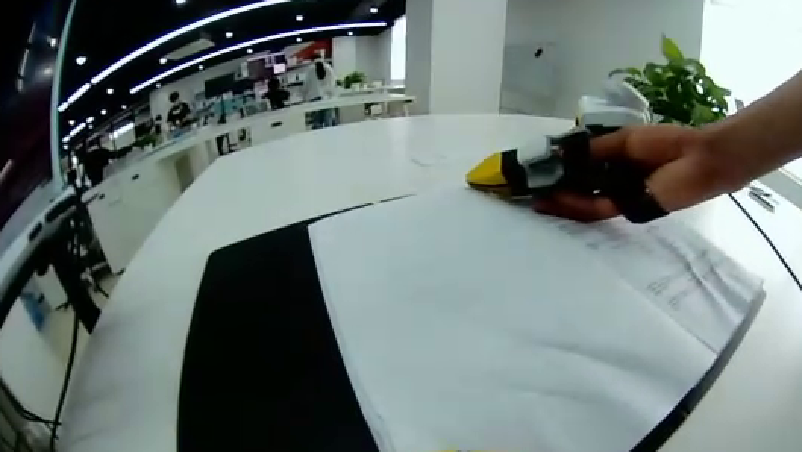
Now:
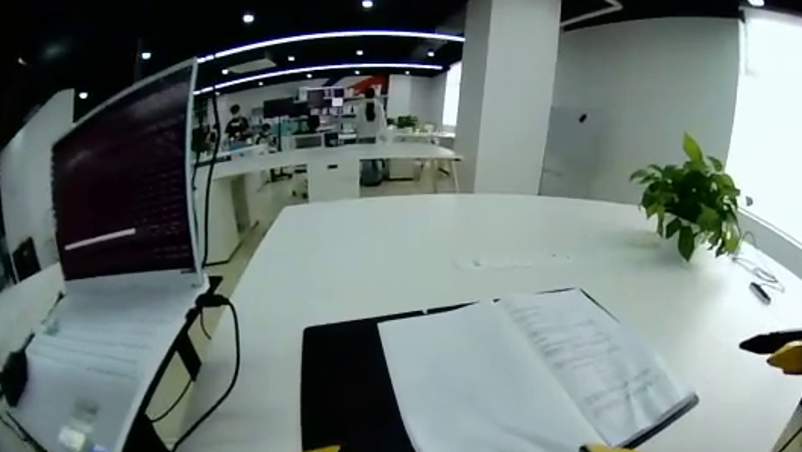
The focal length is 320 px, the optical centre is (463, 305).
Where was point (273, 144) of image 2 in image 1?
[218, 123]
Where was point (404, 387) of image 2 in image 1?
[343, 298]
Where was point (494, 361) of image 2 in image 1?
[494, 244]
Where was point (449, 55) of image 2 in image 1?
[393, 9]
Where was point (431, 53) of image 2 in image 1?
[374, 10]
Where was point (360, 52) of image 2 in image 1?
[299, 17]
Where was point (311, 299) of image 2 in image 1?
[227, 221]
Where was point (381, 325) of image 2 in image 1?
[313, 226]
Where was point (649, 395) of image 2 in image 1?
[722, 279]
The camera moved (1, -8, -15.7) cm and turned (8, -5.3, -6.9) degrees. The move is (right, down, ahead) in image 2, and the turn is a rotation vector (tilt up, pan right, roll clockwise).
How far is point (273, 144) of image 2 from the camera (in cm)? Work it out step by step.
Same point in image 1: (218, 123)
Lens distortion: too large to triangulate
Depth ≈ 439.1 cm
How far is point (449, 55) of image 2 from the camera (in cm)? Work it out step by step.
Same point in image 1: (393, 9)
Lens distortion: too large to triangulate
Depth ≈ 541.2 cm
